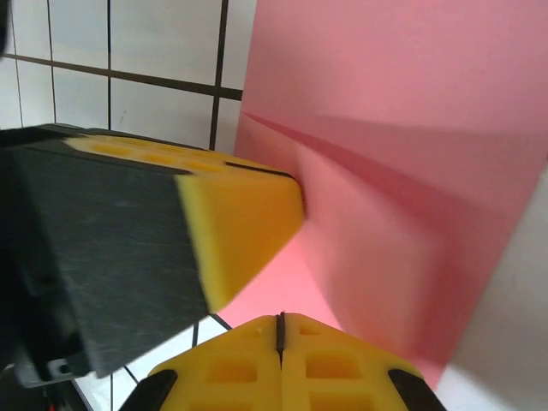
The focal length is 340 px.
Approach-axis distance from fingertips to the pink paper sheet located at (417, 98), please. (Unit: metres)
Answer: 0.022 metres
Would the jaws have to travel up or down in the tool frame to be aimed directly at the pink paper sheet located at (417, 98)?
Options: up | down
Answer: up
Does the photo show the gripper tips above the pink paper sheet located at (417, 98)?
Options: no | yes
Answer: no
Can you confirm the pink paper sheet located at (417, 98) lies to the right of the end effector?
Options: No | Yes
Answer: Yes
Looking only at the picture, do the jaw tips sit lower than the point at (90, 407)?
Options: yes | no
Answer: no
